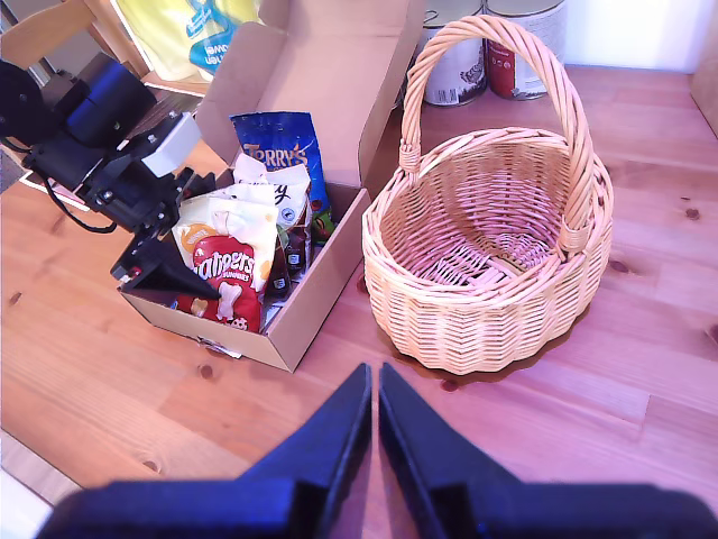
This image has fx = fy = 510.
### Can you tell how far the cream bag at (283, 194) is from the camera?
approximately 53.8 centimeters

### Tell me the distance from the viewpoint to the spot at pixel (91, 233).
approximately 72.6 centimeters

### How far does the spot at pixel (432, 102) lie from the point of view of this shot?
approximately 73.3 centimeters

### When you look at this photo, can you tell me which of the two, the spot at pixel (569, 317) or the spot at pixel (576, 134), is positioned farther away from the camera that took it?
the spot at pixel (569, 317)

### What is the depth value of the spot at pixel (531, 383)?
approximately 43.9 centimeters

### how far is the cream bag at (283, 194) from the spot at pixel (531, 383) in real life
approximately 30.8 centimeters

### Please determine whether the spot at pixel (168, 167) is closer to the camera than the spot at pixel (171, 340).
yep

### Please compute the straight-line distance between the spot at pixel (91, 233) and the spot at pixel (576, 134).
approximately 66.7 centimeters

